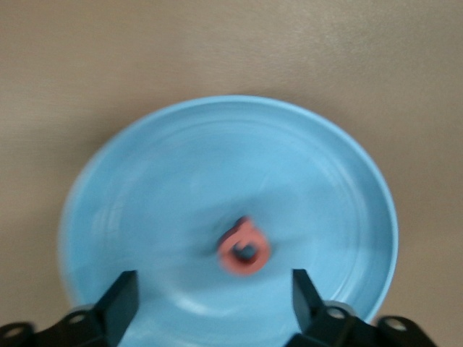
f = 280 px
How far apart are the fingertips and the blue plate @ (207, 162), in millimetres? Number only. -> 68
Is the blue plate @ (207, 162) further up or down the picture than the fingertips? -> up
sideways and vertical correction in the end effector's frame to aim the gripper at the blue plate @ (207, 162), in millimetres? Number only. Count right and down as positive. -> (-4, -66)
